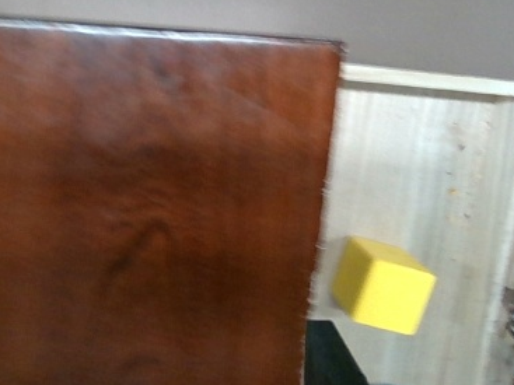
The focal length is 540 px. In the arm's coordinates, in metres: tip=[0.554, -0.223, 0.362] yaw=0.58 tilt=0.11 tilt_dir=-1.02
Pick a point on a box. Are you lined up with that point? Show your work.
Box: pixel (107, 213)
Spot straight below the gripper: (163, 186)
Error right in the picture ≈ -0.034 m
Error up in the picture ≈ -0.016 m
Picture right, in the arm's axes = (cos(yaw), sin(yaw)) = (cos(0.58), sin(0.58)) = (0.836, 0.548)
Picture up, in the arm's axes = (-sin(yaw), cos(yaw)) = (-0.548, 0.836)
Move = error right × picture right + error up × picture up = -0.034 × (0.836, 0.548) + (-0.016) × (-0.548, 0.836) = (-0.020, -0.032) m
New position = tip + move = (0.554, -0.223) + (-0.020, -0.032) = (0.534, -0.255) m
Distance to move = √((-0.020)² + (-0.032)²) = 0.038 m
Lined up (within 0.02 m)? 0.038 ≥ 0.02, so no
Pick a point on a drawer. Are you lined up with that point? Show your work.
Drawer: pixel (458, 171)
Spot straight below the gripper: (163, 186)
Error right in the picture ≈ 0.226 m
Error up in the picture ≈ -0.022 m (as if seen from straight overhead; perspective puts the point's pixel above the landing spot)
Picture right, in the arm's axes = (cos(yaw), sin(yaw)) = (cos(0.58), sin(0.58)) = (0.836, 0.548)
Picture up, in the arm's axes = (-sin(yaw), cos(yaw)) = (-0.548, 0.836)
Move = error right × picture right + error up × picture up = 0.226 × (0.836, 0.548) + (-0.022) × (-0.548, 0.836) = (0.201, 0.105) m
New position = tip + move = (0.554, -0.223) + (0.201, 0.105) = (0.755, -0.118) m
Distance to move = √(0.201² + 0.105²) = 0.227 m
Lined up (within 0.02 m)? 0.227 ≥ 0.02, so no
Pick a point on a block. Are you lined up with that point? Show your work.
Block: pixel (383, 284)
Spot straight below the gripper: (163, 186)
Error right in the picture ≈ 0.150 m
Error up in the picture ≈ -0.087 m
Picture right, in the arm's axes = (cos(yaw), sin(yaw)) = (cos(0.58), sin(0.58)) = (0.836, 0.548)
Picture up, in the arm's axes = (-sin(yaw), cos(yaw)) = (-0.548, 0.836)
Move = error right × picture right + error up × picture up = 0.150 × (0.836, 0.548) + (-0.087) × (-0.548, 0.836) = (0.173, 0.009) m
New position = tip + move = (0.554, -0.223) + (0.173, 0.009) = (0.727, -0.214) m
Distance to move = √(0.173² + 0.009²) = 0.173 m
Lined up (within 0.02 m)? 0.173 ≥ 0.02, so no
